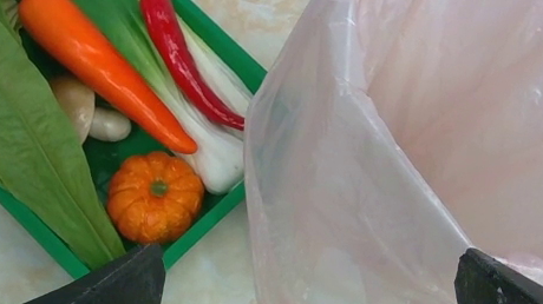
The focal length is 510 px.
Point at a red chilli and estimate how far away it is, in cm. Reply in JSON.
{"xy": [165, 33], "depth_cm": 43.4}
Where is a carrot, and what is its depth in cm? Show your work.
Position in the image: (58, 25)
Edges: (94, 90), (124, 60)
Size in pixels = √((124 − 94)² + (90 − 60)²) = 42 px
Actual size ≈ 3.4 cm
Distance = focal length × actual size / size in pixels = 510 × 3.4 / 42 = 41.3 cm
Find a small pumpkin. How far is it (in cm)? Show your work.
Position in the image: (155, 186)
Edges: (109, 184), (197, 213)
Size in pixels = √((197 − 109)² + (213 − 184)²) = 93 px
Actual size ≈ 7.3 cm
Distance = focal length × actual size / size in pixels = 510 × 7.3 / 93 = 40.0 cm
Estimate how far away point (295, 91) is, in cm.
25.2
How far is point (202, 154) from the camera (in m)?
0.43
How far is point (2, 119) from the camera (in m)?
0.35
